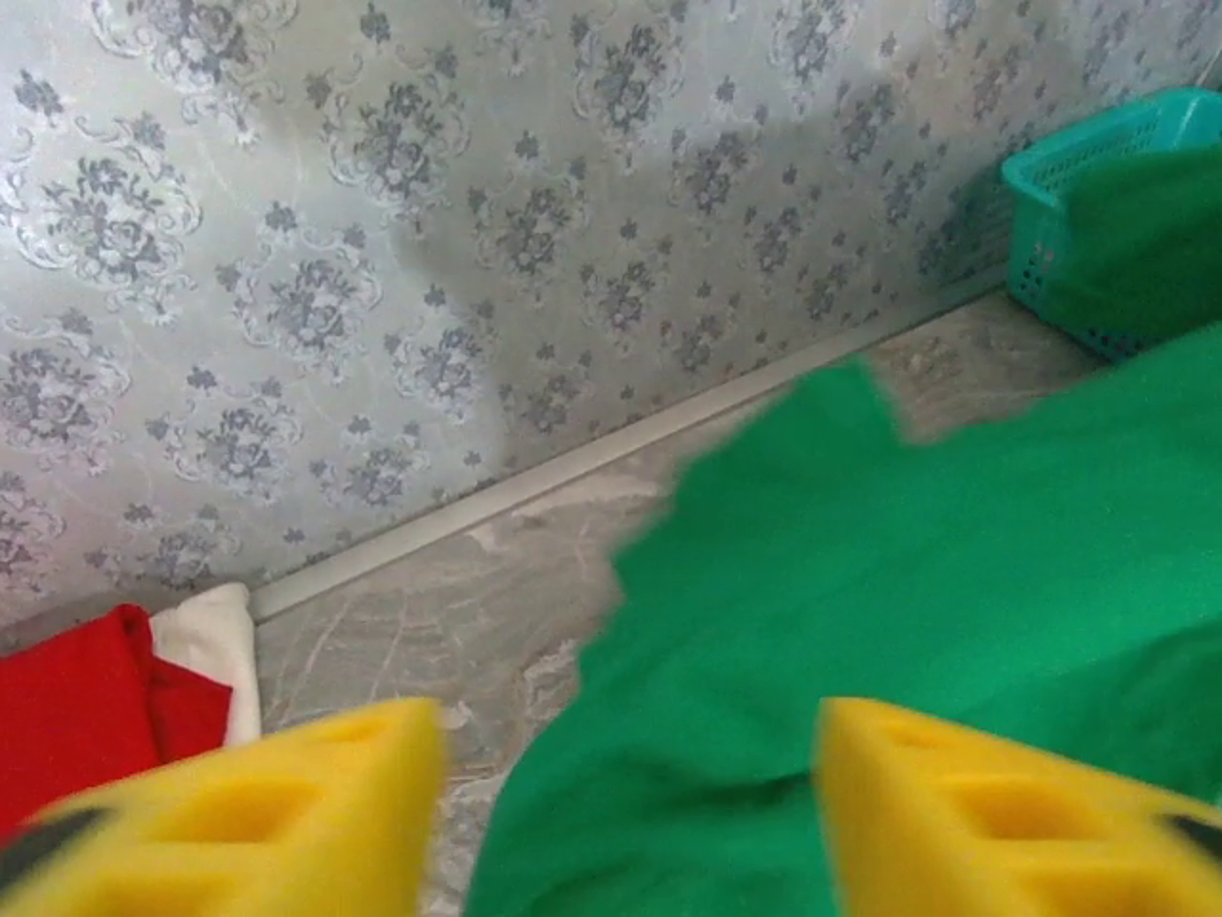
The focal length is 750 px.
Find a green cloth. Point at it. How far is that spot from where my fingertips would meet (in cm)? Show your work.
Where the fingertips would meet: pixel (630, 741), depth ≈ 9.3 cm
Green cloth: pixel (1138, 276), depth ≈ 49.1 cm
Ahead = object depth − fingertip depth = 49.1 − 9.3 = 39.8 cm
Right of the fingertips ≈ 34.3 cm
Down from the fingertips ≈ -15.7 cm
Total distance = √(ahead² + right² + down²) = √(39.8² + 34.3² + (-15.7)²) = 54.8 cm
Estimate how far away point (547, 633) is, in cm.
42.1
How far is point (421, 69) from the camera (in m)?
0.30
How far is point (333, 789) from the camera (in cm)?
6.8
